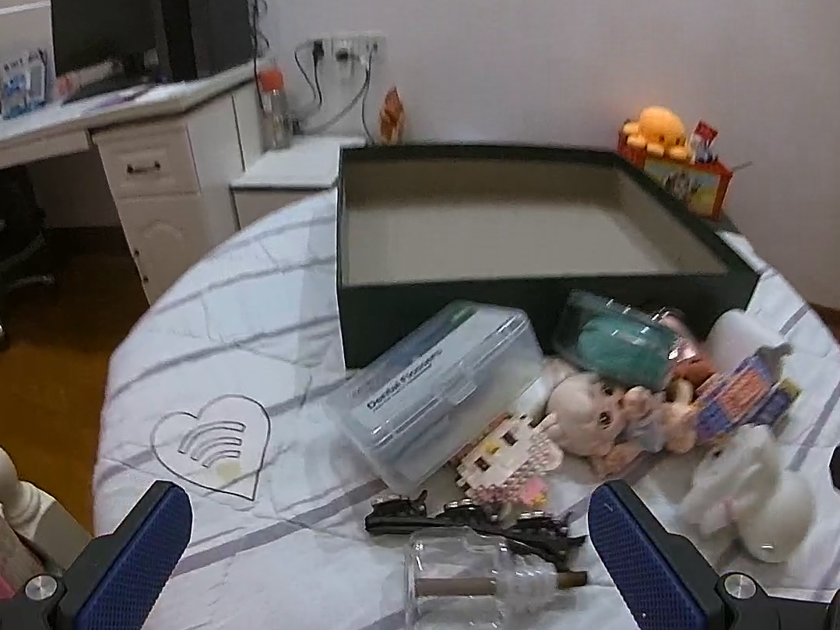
Prompt: Depth comparison between the figurine at [658, 130] and the plastic case at [434, 393]: which is farther?
Response: The figurine.

Prompt: Measure the plastic case at [434, 393] for me, longest side.
Response: 87mm.

Prompt: Using depth, how far is the figurine at [658, 130] from the plastic case at [434, 393]?
Response: 1244mm.

